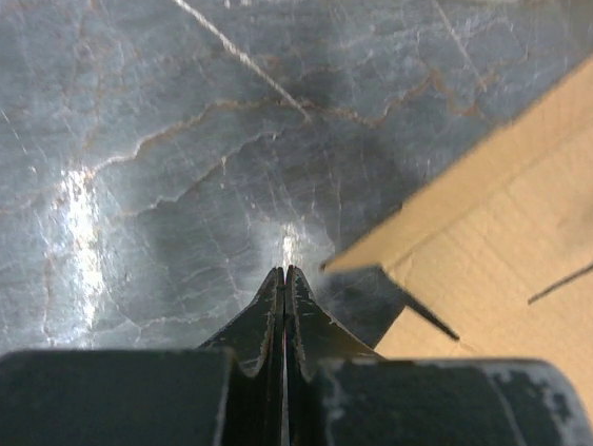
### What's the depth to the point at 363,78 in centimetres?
17.5 cm

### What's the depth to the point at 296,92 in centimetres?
16.7 cm

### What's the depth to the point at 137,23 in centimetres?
14.6 cm

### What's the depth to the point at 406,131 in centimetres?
18.5 cm

